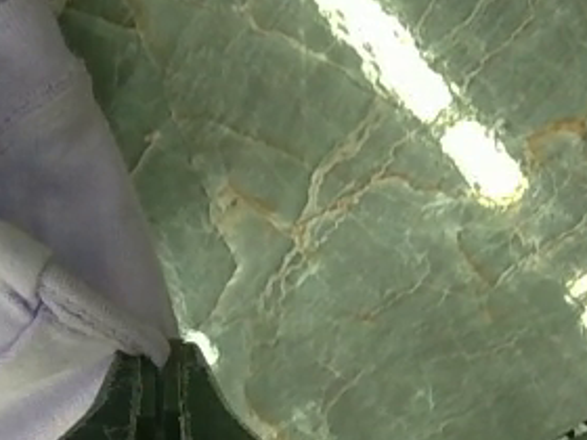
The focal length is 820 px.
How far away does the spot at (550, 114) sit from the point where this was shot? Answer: 0.190 metres
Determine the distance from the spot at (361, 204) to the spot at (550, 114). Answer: 0.045 metres
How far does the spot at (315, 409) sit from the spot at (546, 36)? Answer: 0.105 metres
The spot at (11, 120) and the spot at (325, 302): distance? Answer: 0.087 metres
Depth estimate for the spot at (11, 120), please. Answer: 0.163 metres
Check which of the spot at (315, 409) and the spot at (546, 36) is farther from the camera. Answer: The spot at (315, 409)
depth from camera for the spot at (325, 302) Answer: 0.203 metres
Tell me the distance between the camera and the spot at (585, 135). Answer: 0.193 metres
